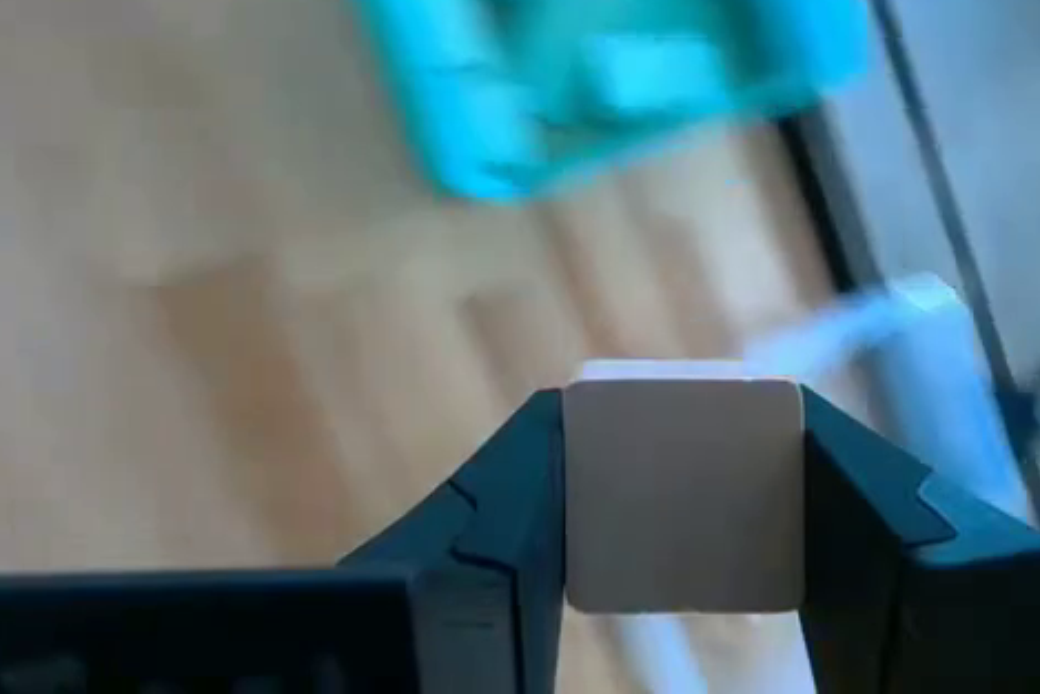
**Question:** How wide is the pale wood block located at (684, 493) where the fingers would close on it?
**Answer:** About 1.1 inches

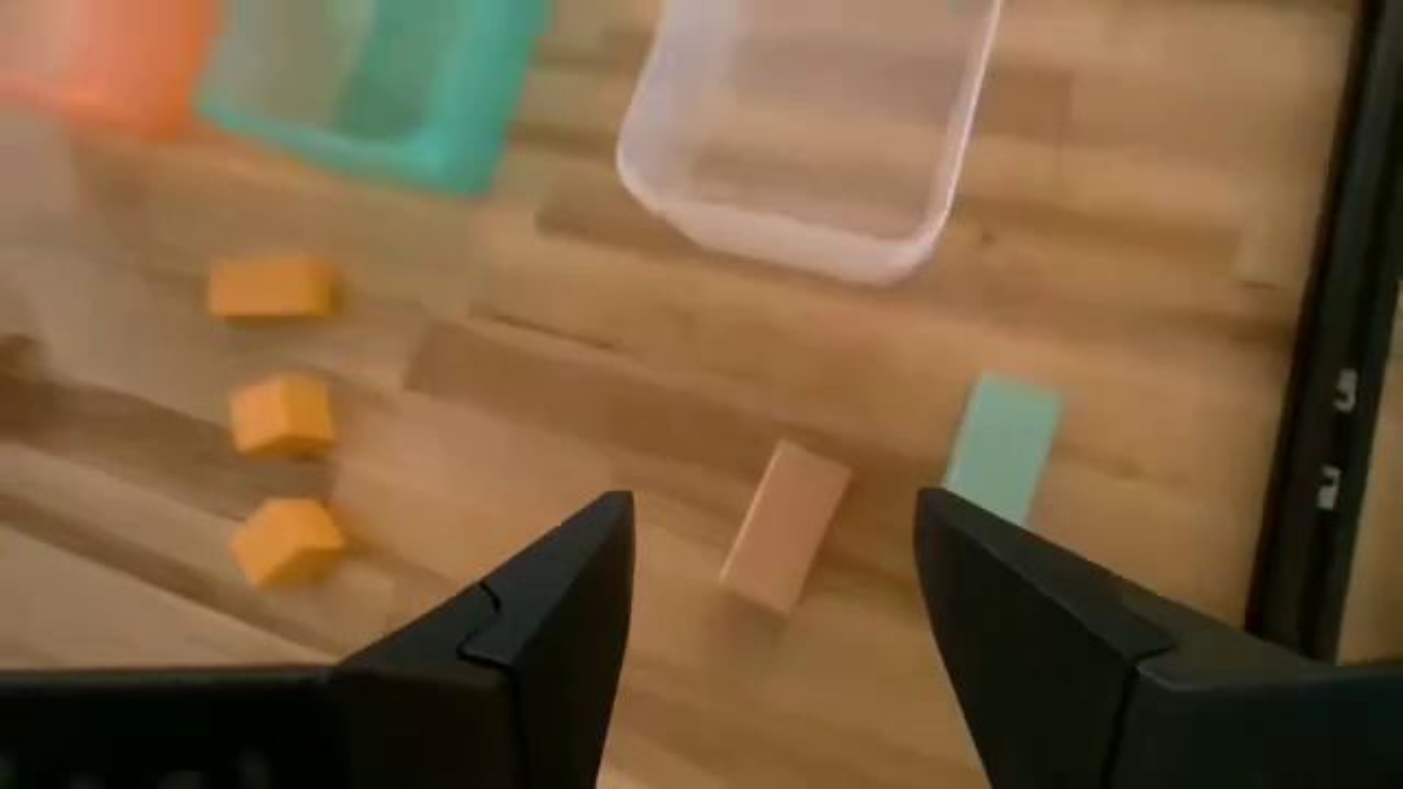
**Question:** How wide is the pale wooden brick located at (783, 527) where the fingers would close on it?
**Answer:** About 1.2 inches

